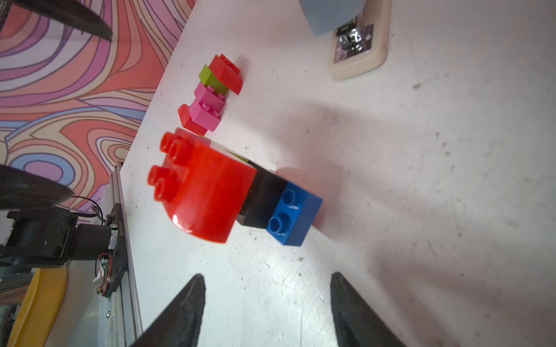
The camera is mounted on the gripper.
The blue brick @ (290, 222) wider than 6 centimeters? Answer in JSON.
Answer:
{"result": false}
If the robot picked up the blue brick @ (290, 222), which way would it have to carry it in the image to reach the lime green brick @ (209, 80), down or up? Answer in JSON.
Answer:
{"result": "up"}
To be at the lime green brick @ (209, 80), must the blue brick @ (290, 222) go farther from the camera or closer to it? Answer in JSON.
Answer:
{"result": "farther"}
